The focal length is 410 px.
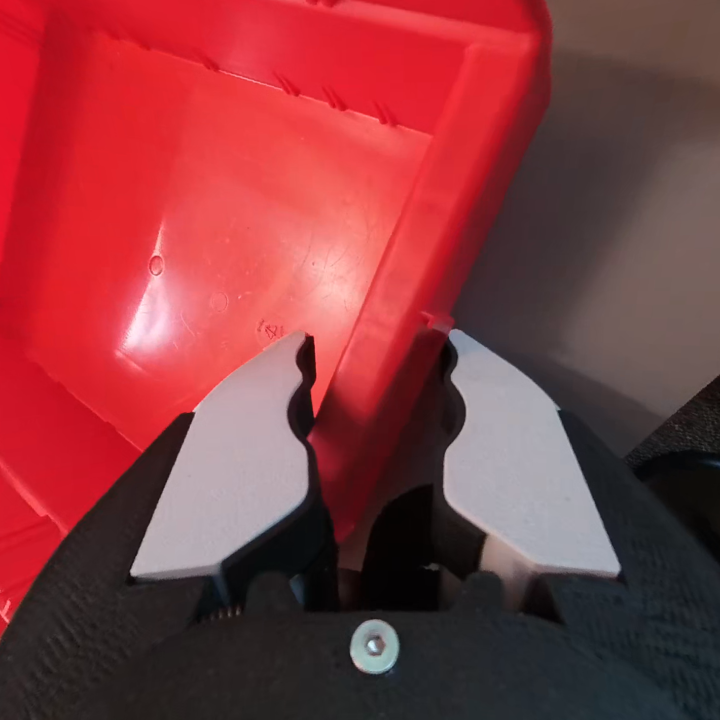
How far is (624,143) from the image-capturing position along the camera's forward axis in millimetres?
119

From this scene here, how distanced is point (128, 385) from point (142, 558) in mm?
179

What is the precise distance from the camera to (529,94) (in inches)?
3.57

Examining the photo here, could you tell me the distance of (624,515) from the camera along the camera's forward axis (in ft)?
0.218

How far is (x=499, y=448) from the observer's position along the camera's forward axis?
0.081 m

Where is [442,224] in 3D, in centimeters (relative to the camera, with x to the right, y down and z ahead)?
(2.0, -3.2, 9.7)

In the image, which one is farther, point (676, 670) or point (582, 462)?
point (582, 462)

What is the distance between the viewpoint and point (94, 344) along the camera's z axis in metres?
0.230

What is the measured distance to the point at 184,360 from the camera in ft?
0.663

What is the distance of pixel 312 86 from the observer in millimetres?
150

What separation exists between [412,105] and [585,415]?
0.112 meters

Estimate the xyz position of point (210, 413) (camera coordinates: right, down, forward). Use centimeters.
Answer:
(-3.3, 1.2, 9.3)

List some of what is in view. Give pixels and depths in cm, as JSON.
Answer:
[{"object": "empty red plastic bin", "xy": [208, 194], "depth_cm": 18.8}]

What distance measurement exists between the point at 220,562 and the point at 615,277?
0.421ft

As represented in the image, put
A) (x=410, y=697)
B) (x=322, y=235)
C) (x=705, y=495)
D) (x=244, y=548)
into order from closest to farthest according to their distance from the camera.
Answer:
1. (x=410, y=697)
2. (x=244, y=548)
3. (x=322, y=235)
4. (x=705, y=495)

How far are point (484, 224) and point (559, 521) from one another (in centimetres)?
7.8

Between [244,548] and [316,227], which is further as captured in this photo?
[316,227]

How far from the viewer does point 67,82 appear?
0.226 m
